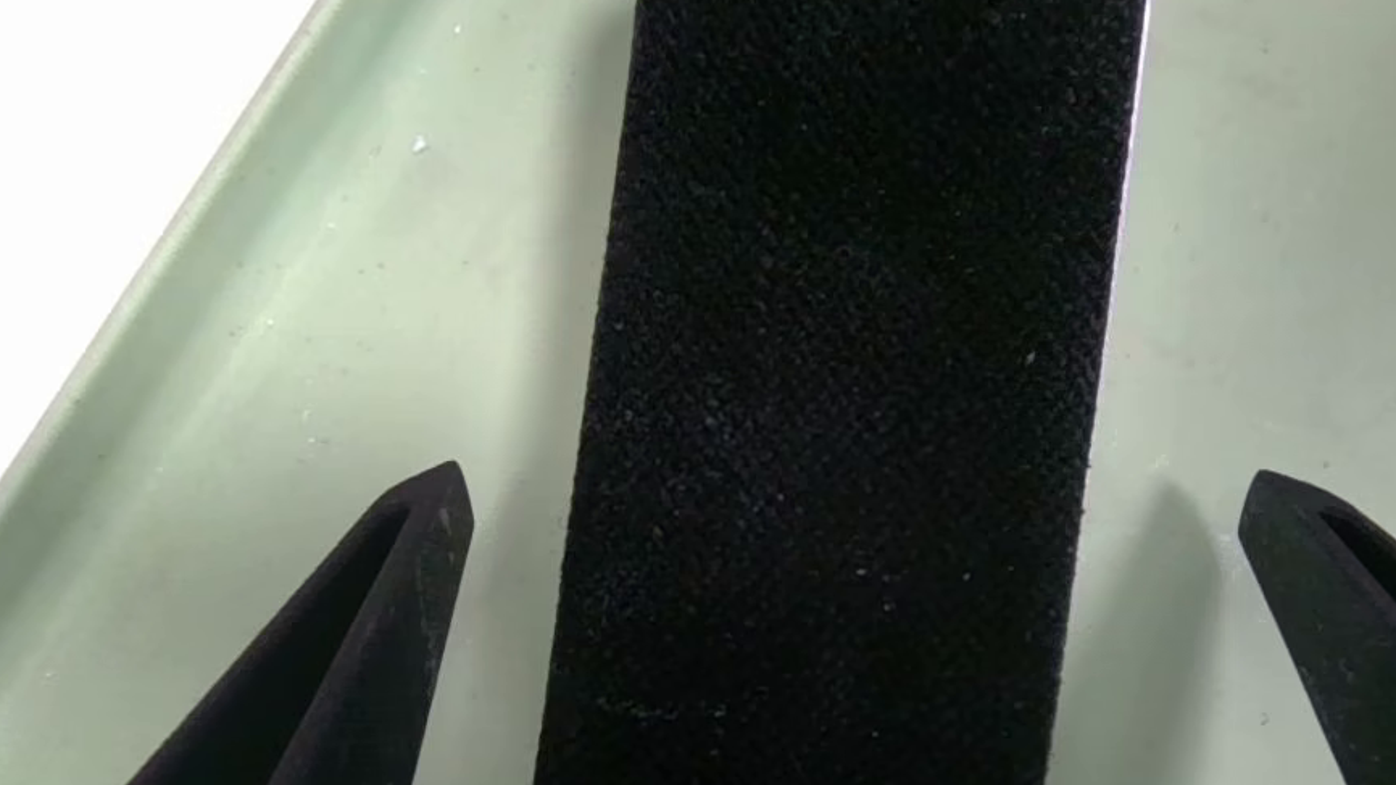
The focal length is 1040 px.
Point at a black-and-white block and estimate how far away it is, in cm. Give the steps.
Location: (830, 484)
Opposite edges: (582, 428), (1082, 495)
Size in pixels = √((1082 - 582)² + (495 - 428)²) = 504 px
Physical size ≈ 5.5 cm
Distance from the camera = focal length × physical size / size in pixels = 1040 × 5.5 / 504 = 11.3 cm
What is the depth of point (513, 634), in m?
0.144
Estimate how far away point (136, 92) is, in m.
0.153
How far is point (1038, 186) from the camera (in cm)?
11.2
